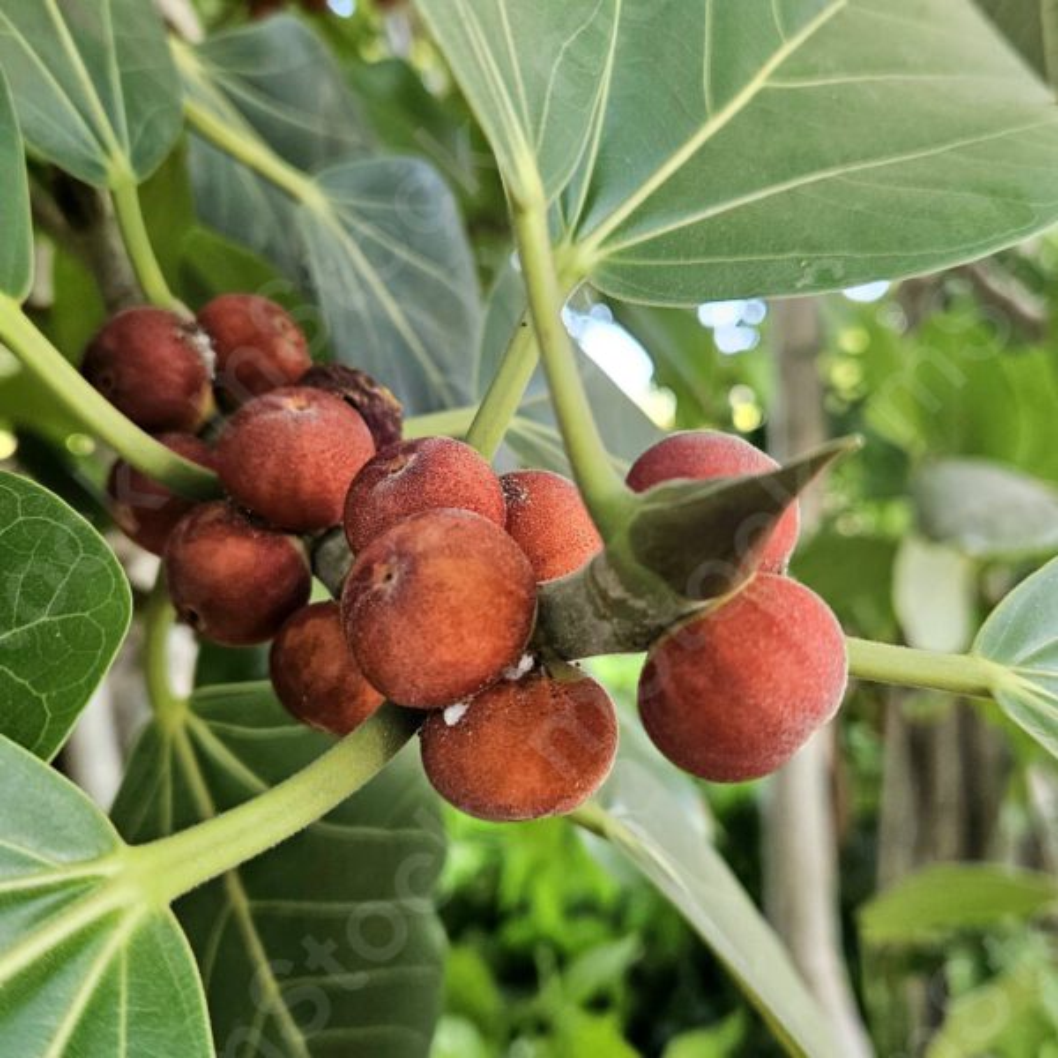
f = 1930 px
1. Can you estimate how wide the ripe brown fig seen at (745, 681) actually is, in cm?
1.8
2. Can u tell how long the cluster of figs is
(Unit: cm)
7.1
3. Work out how far the ripe brown fig seen at (745, 681) is from the camera's viewpoint. (Unit: cm)
15.5
